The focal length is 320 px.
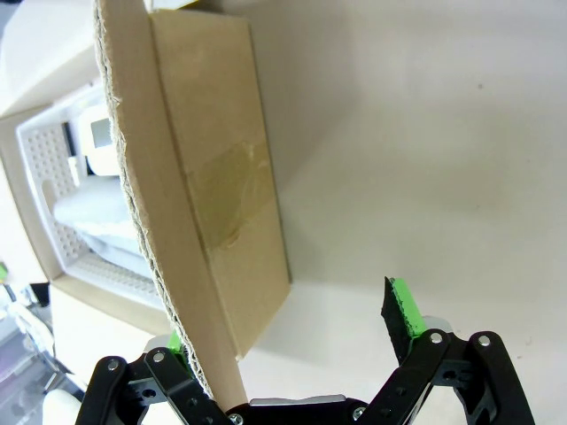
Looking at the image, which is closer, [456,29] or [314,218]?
[456,29]

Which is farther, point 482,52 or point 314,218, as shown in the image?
point 314,218

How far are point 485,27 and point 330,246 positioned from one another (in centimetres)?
20.1

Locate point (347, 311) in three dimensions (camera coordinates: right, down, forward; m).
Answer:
(0.054, 0.083, 0.277)

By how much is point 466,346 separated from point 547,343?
0.208 metres

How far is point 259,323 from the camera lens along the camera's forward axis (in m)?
0.230

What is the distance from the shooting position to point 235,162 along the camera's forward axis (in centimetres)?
19.9

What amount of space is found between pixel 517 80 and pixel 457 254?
13.1 cm

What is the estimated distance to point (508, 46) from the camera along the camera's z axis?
0.485 ft

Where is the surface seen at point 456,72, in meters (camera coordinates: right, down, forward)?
(0.107, -0.093, 0.171)

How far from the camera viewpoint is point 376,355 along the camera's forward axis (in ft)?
0.927

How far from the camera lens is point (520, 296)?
201mm

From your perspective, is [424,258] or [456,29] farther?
[424,258]

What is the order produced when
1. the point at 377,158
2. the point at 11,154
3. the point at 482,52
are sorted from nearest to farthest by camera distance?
the point at 482,52
the point at 377,158
the point at 11,154

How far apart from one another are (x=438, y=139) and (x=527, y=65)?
83 millimetres

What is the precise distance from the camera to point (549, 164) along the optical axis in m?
0.162

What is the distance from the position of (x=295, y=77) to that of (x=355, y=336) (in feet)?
0.755

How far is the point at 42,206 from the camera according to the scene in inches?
13.17

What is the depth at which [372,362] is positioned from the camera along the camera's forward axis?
289 millimetres

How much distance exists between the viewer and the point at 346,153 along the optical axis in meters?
0.224

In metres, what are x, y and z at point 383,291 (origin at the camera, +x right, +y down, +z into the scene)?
(0.077, 0.059, 0.248)

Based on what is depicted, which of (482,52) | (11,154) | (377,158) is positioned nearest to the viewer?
(482,52)

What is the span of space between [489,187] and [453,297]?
9.3 centimetres
